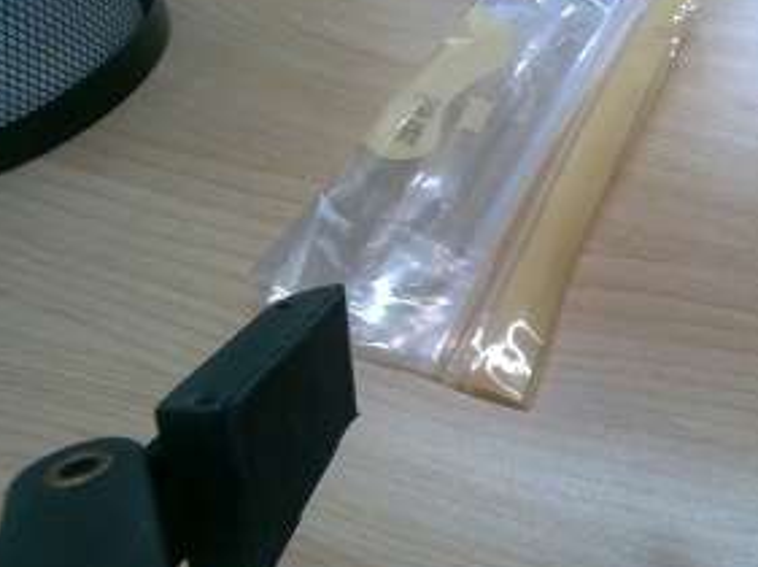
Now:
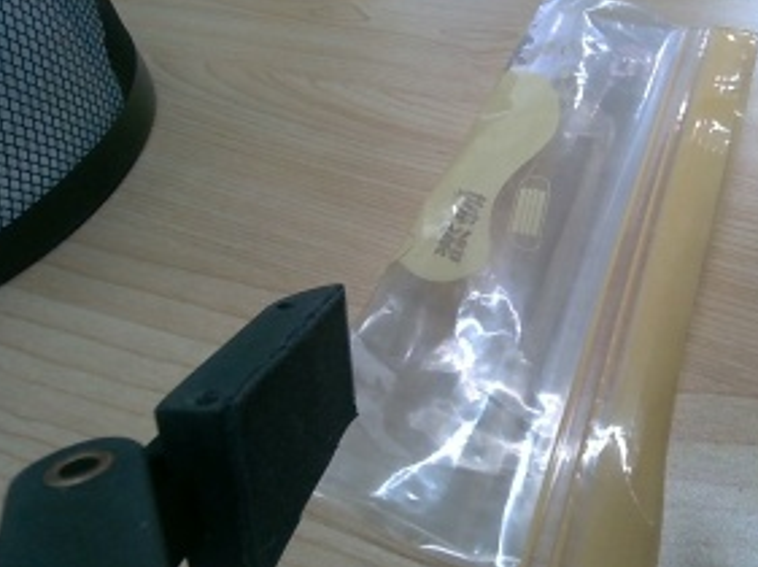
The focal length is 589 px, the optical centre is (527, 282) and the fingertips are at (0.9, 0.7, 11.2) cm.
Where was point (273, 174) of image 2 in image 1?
[268, 85]
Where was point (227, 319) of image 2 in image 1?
[221, 189]
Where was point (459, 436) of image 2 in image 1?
[399, 270]
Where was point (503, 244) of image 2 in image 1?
[451, 135]
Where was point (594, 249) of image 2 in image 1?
[530, 152]
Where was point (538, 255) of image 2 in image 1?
[479, 148]
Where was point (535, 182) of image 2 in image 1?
[484, 94]
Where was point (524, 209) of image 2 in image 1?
[472, 112]
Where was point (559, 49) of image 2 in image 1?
out of view
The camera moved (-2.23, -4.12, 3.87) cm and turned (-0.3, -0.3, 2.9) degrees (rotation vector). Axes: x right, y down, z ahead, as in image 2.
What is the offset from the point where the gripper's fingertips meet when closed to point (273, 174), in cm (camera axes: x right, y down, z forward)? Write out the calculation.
Match in image 1: (268, 85)
Lens distortion: small
Corrected for the turn = (268, 85) rotated by (0.3, 0.3, -2.9) degrees = (262, 95)
Shift in y = 95 - 174 = -79 px
Pixels from centre = 95 - 282 = -187 px
Depth = (focal length × move down - pixels from centre × move ahead) / shift = (589 × (-4.12) - (-187) × 3.87) / (-79) = (-2426.68 - (-723.69)) / (-79) = -1702.99 / (-79) = 21.6 cm
Right of the camera = (x - centre x) × depth / focal length = (273 - 527) × 21.6 / 589 = -9.3 cm
Down from the camera = (y - centre y) × depth / focal length = (174 - 282) × 21.6 / 589 = -4.0 cm
Offset = (right, down, depth) - fingertips = (-9.3, -4.0, 21.6) - (0.9, 0.7, 11.2) = (-10.2, -4.7, 10.4) cm
Is that point where the fingertips would close? no
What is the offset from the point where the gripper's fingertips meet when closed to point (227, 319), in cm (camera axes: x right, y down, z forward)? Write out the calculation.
Match in image 1: (221, 189)
Lens distortion: small
Corrected for the turn = (221, 189) rotated by (0.3, 0.3, -2.9) degrees = (220, 202)
Shift in y = 202 - 319 = -117 px
Pixels from centre = 202 - 282 = -80 px
Depth = (focal length × move down - pixels from centre × move ahead) / shift = (589 × (-4.12) - (-80) × 3.87) / (-117) = (-2426.68 - (-309.6)) / (-117) = -2117.08 / (-117) = 18.1 cm
Right of the camera = (x - centre x) × depth / focal length = (227 - 527) × 18.1 / 589 = -9.2 cm
Down from the camera = (y - centre y) × depth / focal length = (319 - 282) × 18.1 / 589 = 1.1 cm
Offset = (right, down, depth) - fingertips = (-9.2, 1.1, 18.1) - (0.9, 0.7, 11.2) = (-10.1, 0.4, 6.9) cm
Is that point where the fingertips would close? no
